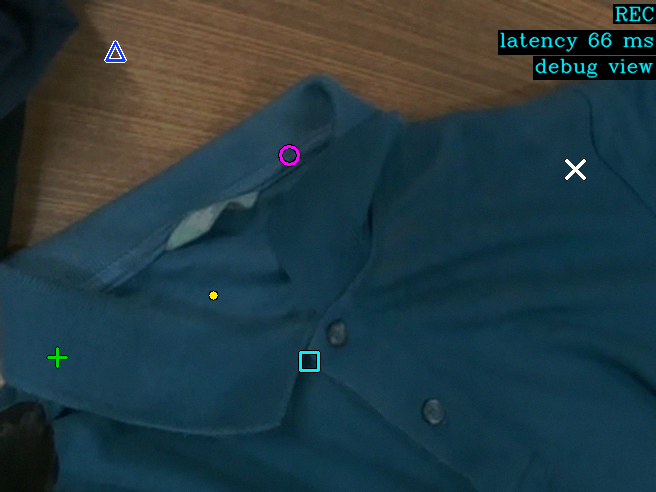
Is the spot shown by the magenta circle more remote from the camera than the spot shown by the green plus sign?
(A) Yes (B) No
A
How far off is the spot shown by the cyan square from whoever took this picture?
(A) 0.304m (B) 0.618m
A
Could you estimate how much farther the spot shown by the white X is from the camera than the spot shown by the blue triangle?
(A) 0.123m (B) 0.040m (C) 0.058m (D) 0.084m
C
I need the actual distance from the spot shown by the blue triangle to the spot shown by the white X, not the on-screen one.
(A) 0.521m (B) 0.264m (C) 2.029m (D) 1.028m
B
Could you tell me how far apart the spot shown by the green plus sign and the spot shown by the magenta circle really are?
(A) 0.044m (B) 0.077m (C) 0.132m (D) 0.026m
C
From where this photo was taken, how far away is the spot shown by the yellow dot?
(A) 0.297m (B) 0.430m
A
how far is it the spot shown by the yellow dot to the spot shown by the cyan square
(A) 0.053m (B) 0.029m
A
